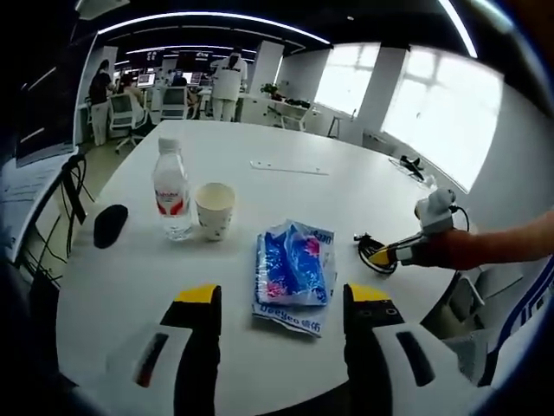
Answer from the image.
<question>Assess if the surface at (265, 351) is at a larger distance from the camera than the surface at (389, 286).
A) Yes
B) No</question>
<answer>B</answer>
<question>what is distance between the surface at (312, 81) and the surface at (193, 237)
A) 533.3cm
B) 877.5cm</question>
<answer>A</answer>
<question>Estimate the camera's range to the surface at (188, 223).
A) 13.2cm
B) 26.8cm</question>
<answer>B</answer>
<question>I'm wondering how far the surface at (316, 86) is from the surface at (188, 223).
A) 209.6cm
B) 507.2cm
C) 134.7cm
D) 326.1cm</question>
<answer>B</answer>
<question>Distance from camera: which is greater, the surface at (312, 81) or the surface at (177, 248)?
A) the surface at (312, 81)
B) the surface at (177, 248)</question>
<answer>A</answer>
